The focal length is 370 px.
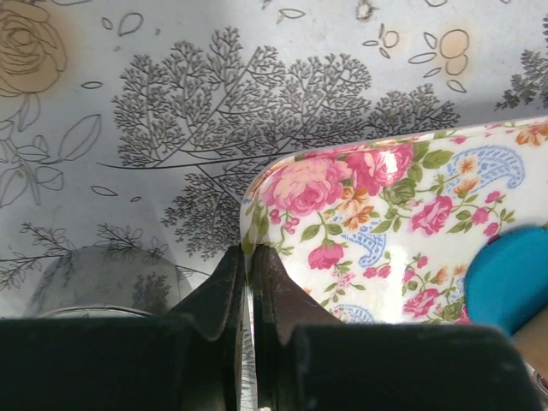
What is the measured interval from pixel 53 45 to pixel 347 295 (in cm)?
15.3

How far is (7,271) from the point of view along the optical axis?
5.42 inches

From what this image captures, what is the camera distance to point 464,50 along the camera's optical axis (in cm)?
13.4

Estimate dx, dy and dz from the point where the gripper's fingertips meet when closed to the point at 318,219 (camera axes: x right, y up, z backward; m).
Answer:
(0.027, 0.014, -0.005)

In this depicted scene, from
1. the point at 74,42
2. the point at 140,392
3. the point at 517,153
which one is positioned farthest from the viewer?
the point at 517,153

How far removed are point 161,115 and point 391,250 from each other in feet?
0.38

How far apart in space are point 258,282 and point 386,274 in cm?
9.4

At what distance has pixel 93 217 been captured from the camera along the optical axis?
0.441 feet

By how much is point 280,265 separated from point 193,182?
0.05 metres

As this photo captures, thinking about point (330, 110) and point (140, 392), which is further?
point (330, 110)

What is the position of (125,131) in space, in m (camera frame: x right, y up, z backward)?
(-0.050, 0.025, -0.122)

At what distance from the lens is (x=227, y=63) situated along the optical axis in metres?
0.12

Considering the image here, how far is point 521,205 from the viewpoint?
0.575 ft

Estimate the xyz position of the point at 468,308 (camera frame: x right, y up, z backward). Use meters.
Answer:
(0.103, -0.055, -0.196)

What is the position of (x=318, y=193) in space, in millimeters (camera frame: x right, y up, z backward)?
(17, 5, -148)

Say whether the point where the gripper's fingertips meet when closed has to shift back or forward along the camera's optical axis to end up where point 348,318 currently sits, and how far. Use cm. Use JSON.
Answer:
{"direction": "forward", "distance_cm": 3.7}

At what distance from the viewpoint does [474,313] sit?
19.7cm

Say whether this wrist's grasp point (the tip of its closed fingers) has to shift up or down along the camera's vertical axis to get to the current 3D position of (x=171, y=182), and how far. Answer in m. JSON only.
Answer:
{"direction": "up", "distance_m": 0.029}

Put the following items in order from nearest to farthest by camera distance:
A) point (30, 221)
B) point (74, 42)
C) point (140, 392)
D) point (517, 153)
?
point (140, 392) < point (74, 42) < point (30, 221) < point (517, 153)

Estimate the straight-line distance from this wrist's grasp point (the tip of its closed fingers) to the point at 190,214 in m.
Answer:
0.03

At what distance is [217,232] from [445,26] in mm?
111

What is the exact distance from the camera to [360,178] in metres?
0.15

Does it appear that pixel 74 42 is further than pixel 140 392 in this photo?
Yes

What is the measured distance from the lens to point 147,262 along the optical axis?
14.4 centimetres

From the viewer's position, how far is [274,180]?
141 millimetres

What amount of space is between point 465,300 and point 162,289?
0.15 metres

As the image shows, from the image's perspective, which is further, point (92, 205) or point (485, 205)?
point (485, 205)
